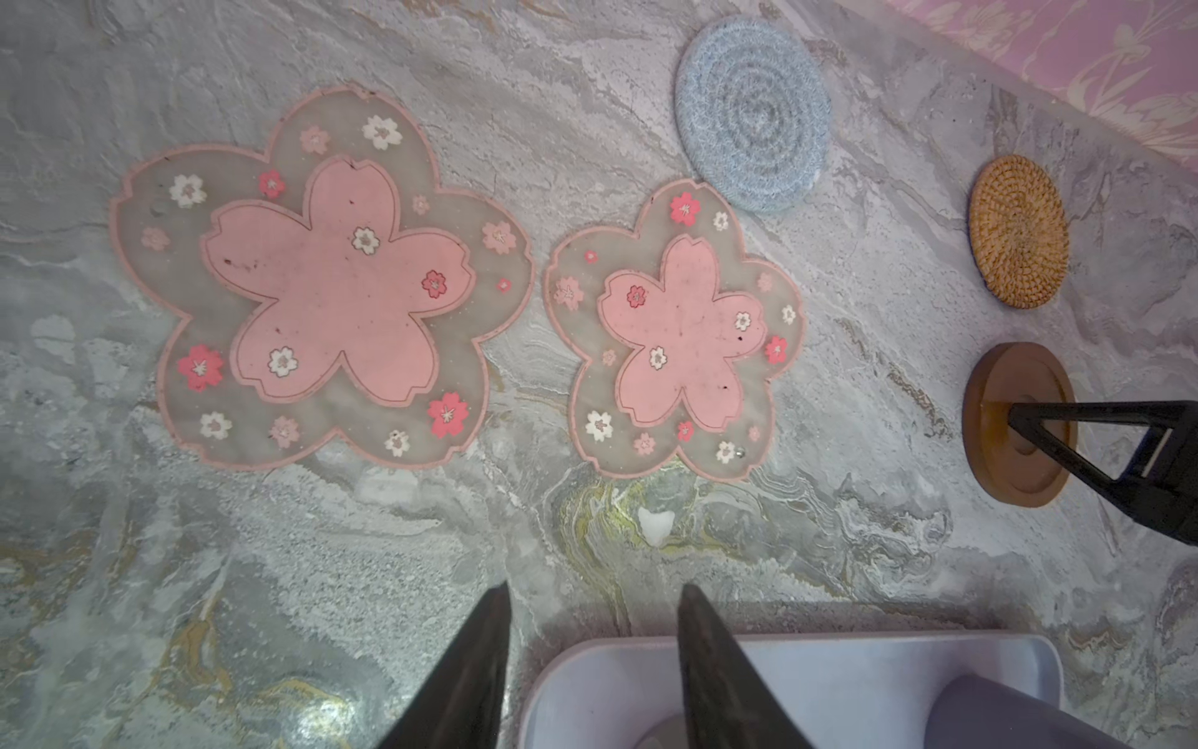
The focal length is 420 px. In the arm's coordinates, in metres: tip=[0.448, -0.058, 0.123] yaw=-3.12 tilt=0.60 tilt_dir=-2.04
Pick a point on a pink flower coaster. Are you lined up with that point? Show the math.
Pink flower coaster: at (680, 318)
Where the gripper would land if it went straight down: (518, 498)
Gap right in the image ~ 0.086 m
Gap up in the image ~ 0.083 m
Image right, in the arm's axes = (cos(yaw), sin(yaw)) = (cos(-3.12), sin(-3.12)) = (-1.000, -0.022)
Image up, in the arm's axes = (-sin(yaw), cos(yaw)) = (0.022, -1.000)
Move = gap right * image right + gap up * image up = 0.086 * (-1.000, -0.022) + 0.083 * (0.022, -1.000) = (-0.084, -0.085) m
New position = tip + move = (0.448, -0.058) + (-0.084, -0.085) = (0.364, -0.143) m
Distance to move = sqrt((-0.084)**2 + (-0.085)**2) = 0.120 m
Lined up (within 0.02 m)? 0.120 >= 0.02, so no
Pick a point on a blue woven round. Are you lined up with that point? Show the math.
Blue woven round: at (750, 95)
Where the gripper would land if it went straight down: (518, 498)
Gap right in the image ~ 0.128 m
Gap up in the image ~ 0.203 m
Image right, in the arm's axes = (cos(yaw), sin(yaw)) = (cos(-3.12), sin(-3.12)) = (-1.000, -0.022)
Image up, in the arm's axes = (-sin(yaw), cos(yaw)) = (0.022, -1.000)
Move = gap right * image right + gap up * image up = 0.128 * (-1.000, -0.022) + 0.203 * (0.022, -1.000) = (-0.124, -0.206) m
New position = tip + move = (0.448, -0.058) + (-0.124, -0.206) = (0.324, -0.264) m
Distance to move = sqrt((-0.124)**2 + (-0.206)**2) = 0.240 m
Lined up (within 0.02 m)? 0.240 >= 0.02, so no
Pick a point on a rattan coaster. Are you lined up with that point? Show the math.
Rattan coaster: at (1017, 214)
Where the gripper would land if it went straight down: (518, 498)
Gap right in the image ~ 0.365 m
Gap up in the image ~ 0.167 m
Image right, in the arm's axes = (cos(yaw), sin(yaw)) = (cos(-3.12), sin(-3.12)) = (-1.000, -0.022)
Image up, in the arm's axes = (-sin(yaw), cos(yaw)) = (0.022, -1.000)
Move = gap right * image right + gap up * image up = 0.365 * (-1.000, -0.022) + 0.167 * (0.022, -1.000) = (-0.361, -0.175) m
New position = tip + move = (0.448, -0.058) + (-0.361, -0.175) = (0.087, -0.233) m
Distance to move = sqrt((-0.361)**2 + (-0.175)**2) = 0.401 m
Lined up (within 0.02 m)? 0.401 >= 0.02, so no
